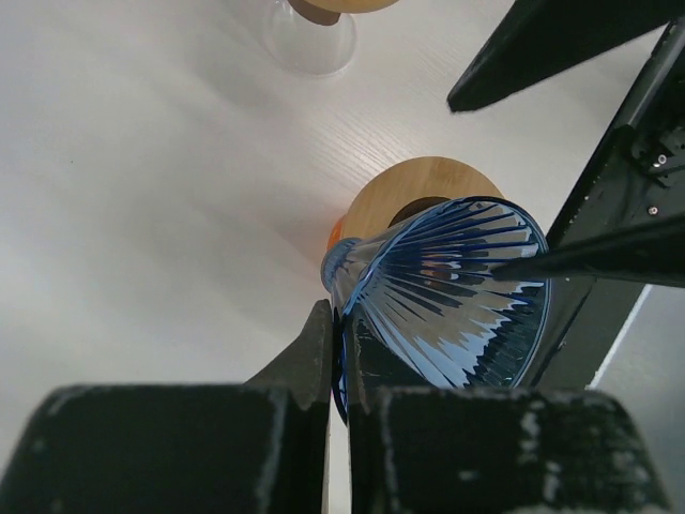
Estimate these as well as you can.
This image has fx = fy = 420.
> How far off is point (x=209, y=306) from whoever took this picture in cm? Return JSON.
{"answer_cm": 36.8}
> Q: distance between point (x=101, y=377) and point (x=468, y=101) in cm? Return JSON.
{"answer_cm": 35.6}
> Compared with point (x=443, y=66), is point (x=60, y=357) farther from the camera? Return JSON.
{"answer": false}
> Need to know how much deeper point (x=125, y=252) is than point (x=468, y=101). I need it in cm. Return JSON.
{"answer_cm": 20.0}
